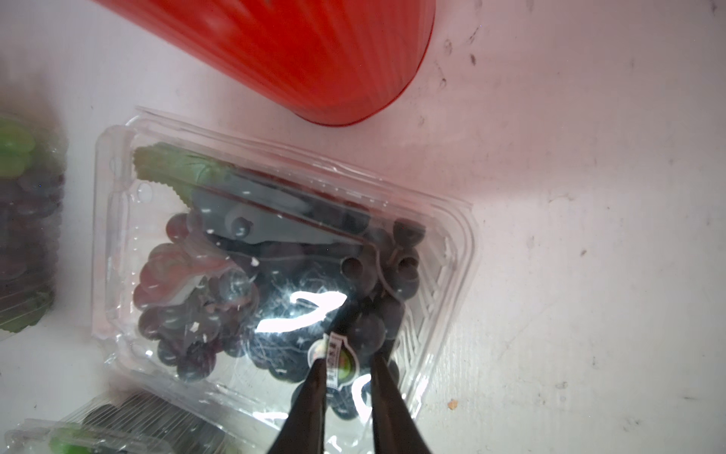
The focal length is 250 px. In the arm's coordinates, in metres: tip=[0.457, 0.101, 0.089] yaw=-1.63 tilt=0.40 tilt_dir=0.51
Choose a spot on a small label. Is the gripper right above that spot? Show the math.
Small label: at (334, 359)
Going straight down, the gripper lands at: (358, 352)
Gap right in the image ~ -0.010 m
Gap up in the image ~ -0.004 m
Image right, in the arm's axes = (cos(yaw), sin(yaw)) = (cos(-1.63), sin(-1.63)) = (-0.059, -0.998)
Image up, in the arm's axes = (-sin(yaw), cos(yaw)) = (0.998, -0.059)
Move = gap right * image right + gap up * image up = -0.010 * (-0.059, -0.998) + (-0.004) * (0.998, -0.059) = (-0.003, 0.010) m
Goal = tip + move = (0.457, 0.101) + (-0.003, 0.010) = (0.454, 0.111) m
Length of the move = sqrt((-0.003)**2 + 0.010**2) = 0.010 m
Lined up (within 0.02 m)? 0.010 < 0.02, so yes
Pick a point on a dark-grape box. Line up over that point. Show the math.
Dark-grape box: at (235, 255)
Going straight down, the gripper lands at: (358, 352)
Gap right in the image ~ -0.058 m
Gap up in the image ~ 0.035 m
Image right, in the arm's axes = (cos(yaw), sin(yaw)) = (cos(-1.63), sin(-1.63)) = (-0.059, -0.998)
Image up, in the arm's axes = (-sin(yaw), cos(yaw)) = (0.998, -0.059)
Move = gap right * image right + gap up * image up = -0.058 * (-0.059, -0.998) + 0.035 * (0.998, -0.059) = (0.038, 0.056) m
Goal = tip + move = (0.457, 0.101) + (0.038, 0.056) = (0.495, 0.157) m
Length of the move = sqrt(0.038**2 + 0.056**2) = 0.068 m
Lined up before moving (within 0.02 m)? 0.068 >= 0.02, so no
